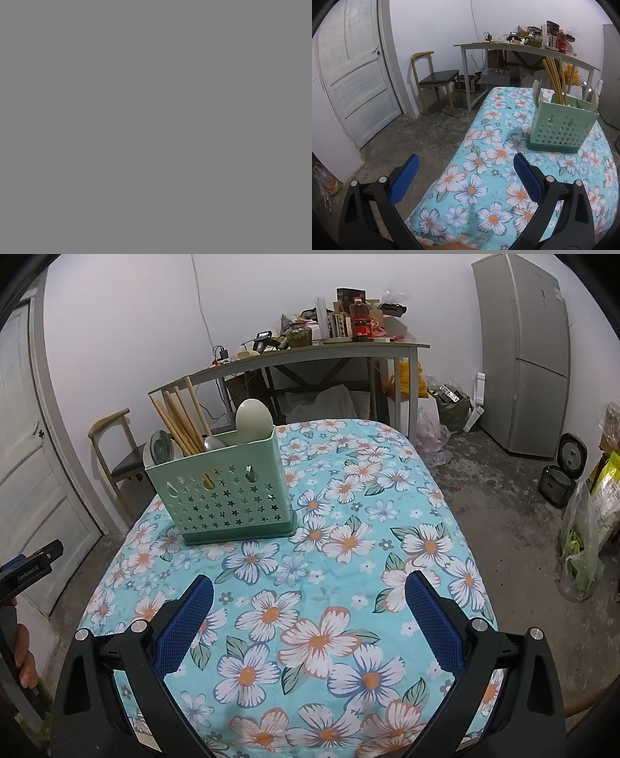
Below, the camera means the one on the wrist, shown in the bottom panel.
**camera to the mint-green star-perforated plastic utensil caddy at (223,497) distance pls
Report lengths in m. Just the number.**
0.294

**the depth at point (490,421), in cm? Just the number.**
145.3

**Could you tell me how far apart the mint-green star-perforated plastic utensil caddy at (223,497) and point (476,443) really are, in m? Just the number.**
1.915

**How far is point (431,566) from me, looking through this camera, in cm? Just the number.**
24.5

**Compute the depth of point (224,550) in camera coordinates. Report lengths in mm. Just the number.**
320

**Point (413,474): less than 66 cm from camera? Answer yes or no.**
Yes

